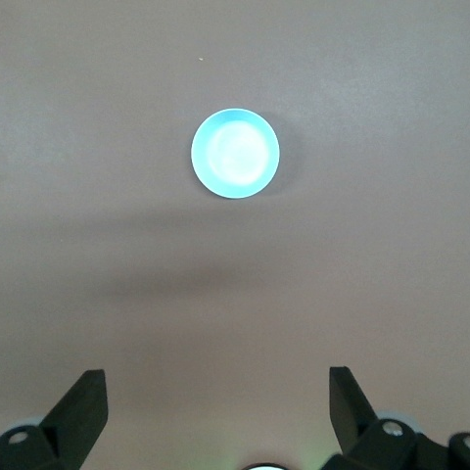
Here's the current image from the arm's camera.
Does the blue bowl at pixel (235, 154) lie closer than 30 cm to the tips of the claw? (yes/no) no
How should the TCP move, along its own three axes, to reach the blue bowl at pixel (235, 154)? right 0.3 cm / up 13.3 cm / forward 39.9 cm
